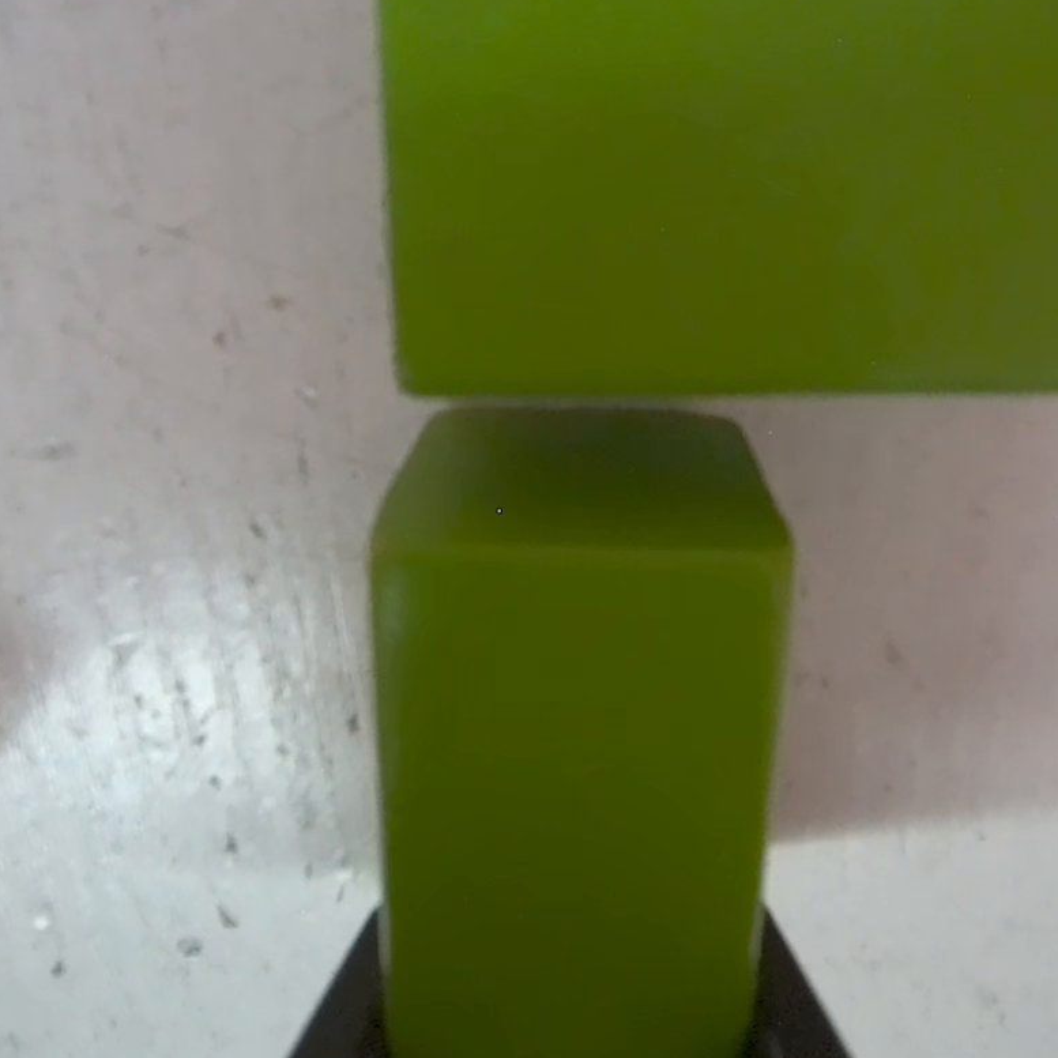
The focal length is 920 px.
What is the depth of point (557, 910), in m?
0.072
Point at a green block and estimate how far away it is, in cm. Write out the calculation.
Location: (573, 814)
Opposite edges: (380, 818), (767, 824)
Size in the image = √((767 - 380)² + (824 - 818)²) = 387 px
Real size ≈ 3.0 cm
Distance from the camera = focal length · real size / size in the image = 920 · 3.0 / 387 = 7.1 cm
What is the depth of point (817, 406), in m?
0.092
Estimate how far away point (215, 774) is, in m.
0.102
